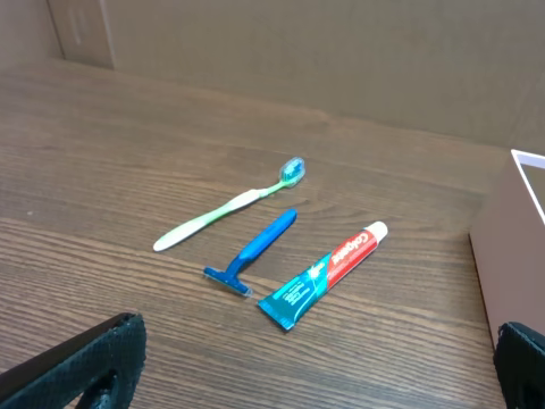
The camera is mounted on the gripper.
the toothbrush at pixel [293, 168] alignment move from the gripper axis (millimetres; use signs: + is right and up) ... [-29, -73]
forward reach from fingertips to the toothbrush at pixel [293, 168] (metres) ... 0.32
